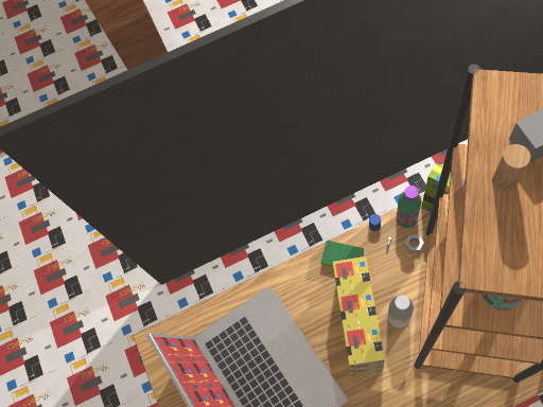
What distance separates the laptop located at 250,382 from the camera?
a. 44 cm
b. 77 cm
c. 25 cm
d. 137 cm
d
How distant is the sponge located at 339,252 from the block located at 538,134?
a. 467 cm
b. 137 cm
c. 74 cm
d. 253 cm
c
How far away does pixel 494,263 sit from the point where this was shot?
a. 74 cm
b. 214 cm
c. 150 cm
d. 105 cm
a
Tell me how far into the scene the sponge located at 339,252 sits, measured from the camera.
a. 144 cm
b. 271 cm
a
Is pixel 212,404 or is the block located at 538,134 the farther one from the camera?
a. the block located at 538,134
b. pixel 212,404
b
